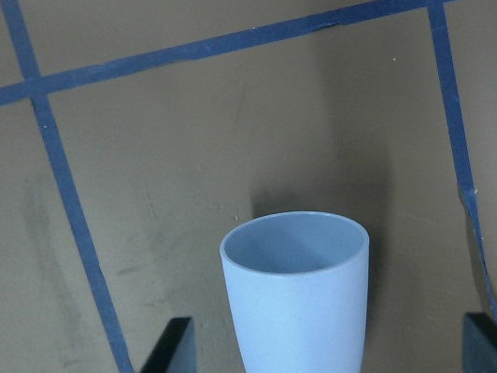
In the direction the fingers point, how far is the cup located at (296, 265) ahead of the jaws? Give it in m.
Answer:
Roughly 0.104 metres ahead of the tips.
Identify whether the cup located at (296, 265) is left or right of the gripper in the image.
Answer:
Left, that's it.
